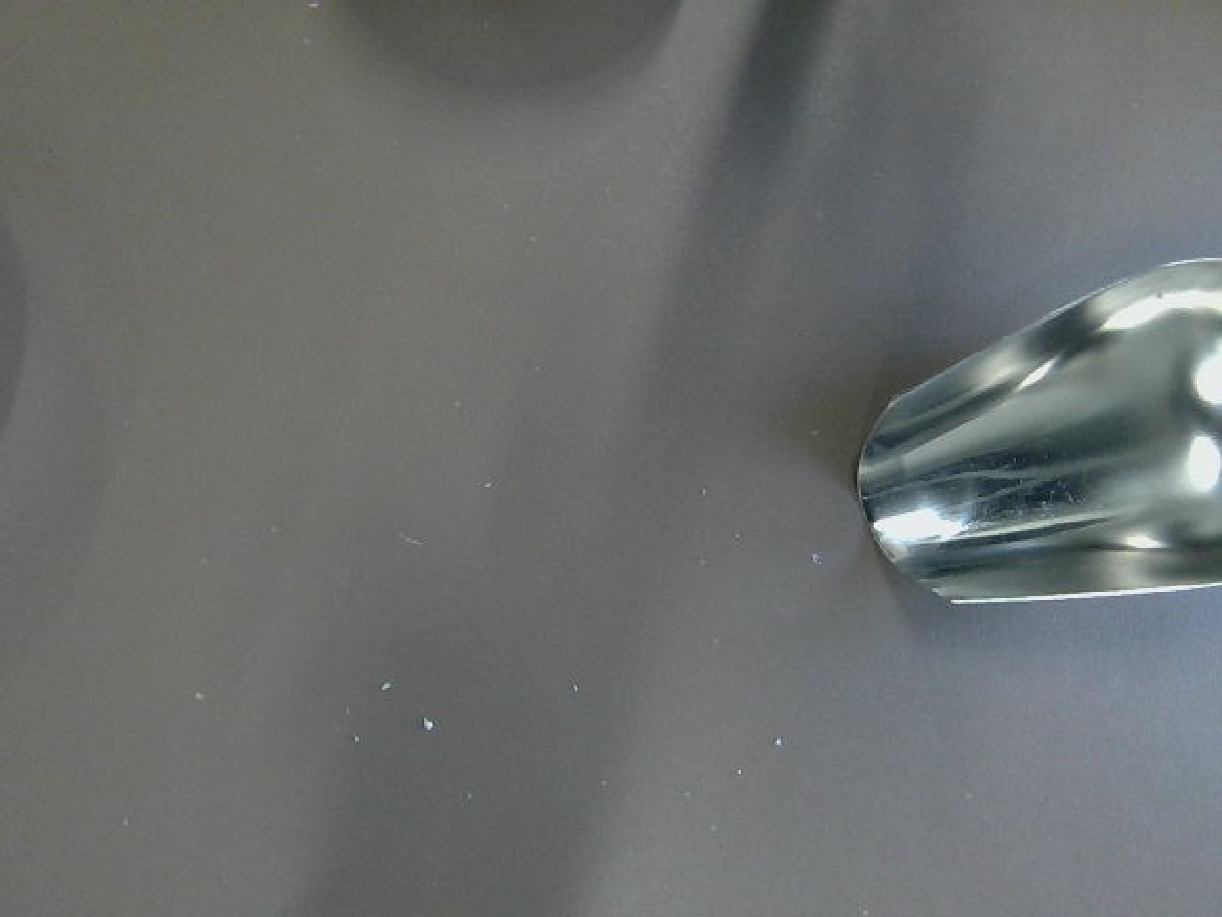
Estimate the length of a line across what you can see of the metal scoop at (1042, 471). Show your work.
Actual span ~ 8.9 cm
Endpoints: (1037, 323), (1047, 596)
Span in pixels = sqrt((1047 - 1037)**2 + (596 - 323)**2) = 273 px
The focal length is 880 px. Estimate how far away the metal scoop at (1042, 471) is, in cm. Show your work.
Depth = focal length * actual span / span in pixels = 880 * 8.9 / 273 = 28.7 cm
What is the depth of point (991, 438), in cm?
29.3
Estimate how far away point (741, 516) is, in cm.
30.7
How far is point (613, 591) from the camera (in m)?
0.31
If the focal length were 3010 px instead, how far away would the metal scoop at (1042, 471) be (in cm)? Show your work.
Depth = focal length * actual span / span in pixels = 3010 * 8.9 / 273 = 98.1 cm
